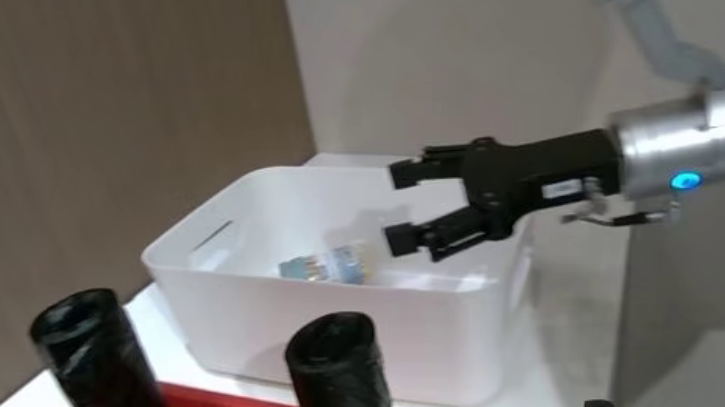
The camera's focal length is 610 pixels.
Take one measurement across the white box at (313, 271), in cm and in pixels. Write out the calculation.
Actual span ≈ 29.8 cm
Edges: (146, 248), (517, 301)
Apparent span = sqrt((517 - 146)^2 + (301 - 248)^2) = 375 px
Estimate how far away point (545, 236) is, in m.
0.684
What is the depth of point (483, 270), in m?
0.613
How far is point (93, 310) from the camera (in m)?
0.332
